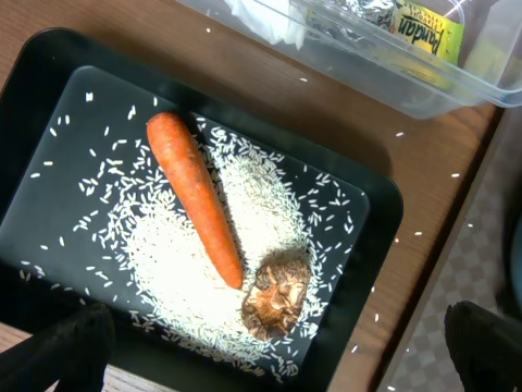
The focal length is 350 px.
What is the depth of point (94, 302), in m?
0.262
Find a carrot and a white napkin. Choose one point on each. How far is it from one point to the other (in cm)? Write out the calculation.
Carrot: pixel (173, 146), depth: about 24.0 cm
White napkin: pixel (284, 27), depth: about 22.9 cm
Gap in the image plane: about 10.7 cm
Depth gap = 24.0 - 22.9 = 1.1 cm
Straight-line distance = sqrt(gap in the image plane^2 + depth gap^2) = sqrt(10.7^2 + 1.1^2) = 10.8 cm
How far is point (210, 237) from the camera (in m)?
0.251
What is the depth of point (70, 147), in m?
0.259
